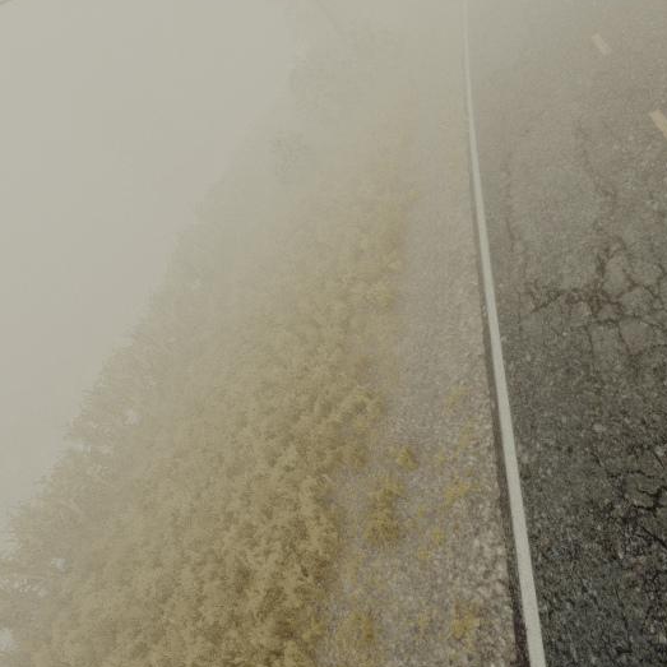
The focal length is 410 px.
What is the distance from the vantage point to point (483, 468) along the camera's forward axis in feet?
20.6

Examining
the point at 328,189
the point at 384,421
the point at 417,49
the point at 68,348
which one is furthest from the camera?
the point at 68,348

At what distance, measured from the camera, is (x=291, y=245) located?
52.1 feet

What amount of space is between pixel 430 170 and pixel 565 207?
582cm

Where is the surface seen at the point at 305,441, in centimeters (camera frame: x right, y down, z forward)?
(-64, 245, 949)

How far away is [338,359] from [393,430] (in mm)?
2823

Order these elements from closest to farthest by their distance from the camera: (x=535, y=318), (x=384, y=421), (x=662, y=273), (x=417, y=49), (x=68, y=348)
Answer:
(x=662, y=273) → (x=535, y=318) → (x=384, y=421) → (x=417, y=49) → (x=68, y=348)

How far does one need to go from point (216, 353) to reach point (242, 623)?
8.96 metres

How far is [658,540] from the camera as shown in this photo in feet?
14.5

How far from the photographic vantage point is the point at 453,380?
24.9ft

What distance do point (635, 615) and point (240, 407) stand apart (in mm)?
8873

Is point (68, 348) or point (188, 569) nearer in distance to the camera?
point (188, 569)

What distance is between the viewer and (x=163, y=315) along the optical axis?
690 inches

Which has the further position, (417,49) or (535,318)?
(417,49)

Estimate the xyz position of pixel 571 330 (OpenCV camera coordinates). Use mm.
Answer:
(3759, -59, 6405)

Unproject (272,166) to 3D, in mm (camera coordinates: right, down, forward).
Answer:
(-3197, -8793, 20946)

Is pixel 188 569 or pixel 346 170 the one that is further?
pixel 346 170

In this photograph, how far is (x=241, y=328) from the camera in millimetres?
14542

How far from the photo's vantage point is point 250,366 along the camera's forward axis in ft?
39.4

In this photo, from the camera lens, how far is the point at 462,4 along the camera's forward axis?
2103 centimetres

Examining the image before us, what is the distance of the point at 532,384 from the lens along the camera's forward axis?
636 centimetres
